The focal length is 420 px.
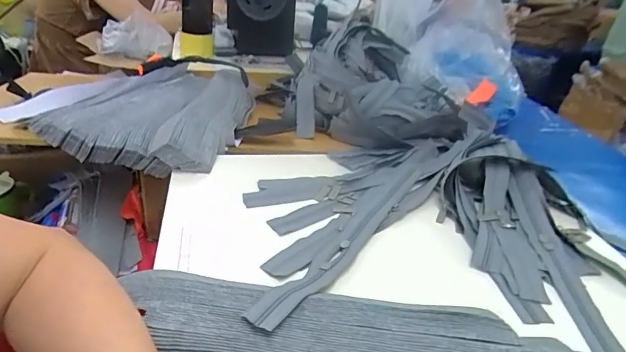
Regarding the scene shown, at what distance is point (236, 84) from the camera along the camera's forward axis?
2.563 ft

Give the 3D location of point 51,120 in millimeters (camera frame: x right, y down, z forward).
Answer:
(-367, -78, 586)

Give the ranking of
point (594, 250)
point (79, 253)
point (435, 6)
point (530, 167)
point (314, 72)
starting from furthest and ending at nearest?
point (435, 6), point (314, 72), point (530, 167), point (594, 250), point (79, 253)

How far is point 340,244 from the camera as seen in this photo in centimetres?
45.4

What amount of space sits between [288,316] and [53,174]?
26.13 inches

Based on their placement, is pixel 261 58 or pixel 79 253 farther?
pixel 261 58

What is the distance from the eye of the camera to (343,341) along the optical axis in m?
0.33

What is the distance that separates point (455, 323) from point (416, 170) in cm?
28.8

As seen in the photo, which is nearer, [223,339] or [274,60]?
[223,339]

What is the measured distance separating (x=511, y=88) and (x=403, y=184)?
514 millimetres

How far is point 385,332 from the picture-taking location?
0.34 m

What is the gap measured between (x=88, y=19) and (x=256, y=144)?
804 mm

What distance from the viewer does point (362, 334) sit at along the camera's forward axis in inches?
13.24

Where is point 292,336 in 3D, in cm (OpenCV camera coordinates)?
(-1.7, 12.7, 33.0)

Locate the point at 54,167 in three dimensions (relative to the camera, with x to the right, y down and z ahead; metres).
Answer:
(-0.489, -0.016, 0.790)

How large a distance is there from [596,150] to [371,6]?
4.757 ft

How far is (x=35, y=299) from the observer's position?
0.28 m

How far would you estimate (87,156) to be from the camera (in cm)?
56.1

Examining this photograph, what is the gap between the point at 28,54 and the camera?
169.8cm

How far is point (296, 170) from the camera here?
1.973 feet

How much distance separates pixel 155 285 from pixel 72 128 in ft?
1.05

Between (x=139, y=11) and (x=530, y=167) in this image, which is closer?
(x=530, y=167)

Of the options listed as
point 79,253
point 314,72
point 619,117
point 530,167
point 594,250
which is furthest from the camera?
point 619,117
